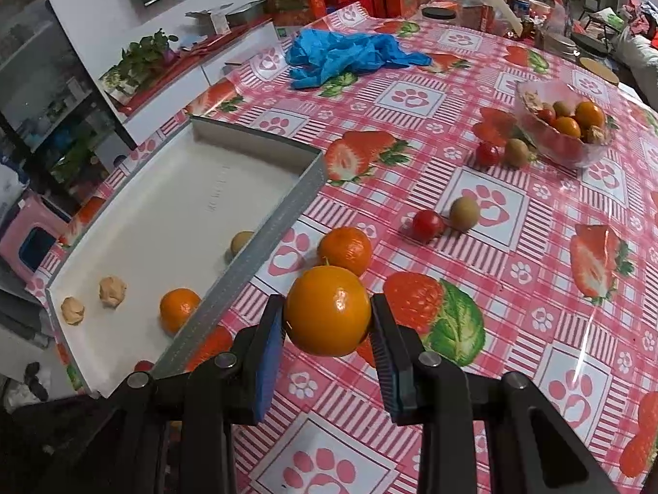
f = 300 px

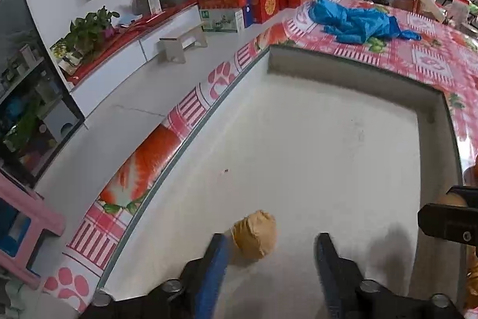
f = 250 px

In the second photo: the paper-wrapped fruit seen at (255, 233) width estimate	3 cm
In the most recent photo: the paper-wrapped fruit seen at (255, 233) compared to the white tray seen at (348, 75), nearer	the paper-wrapped fruit
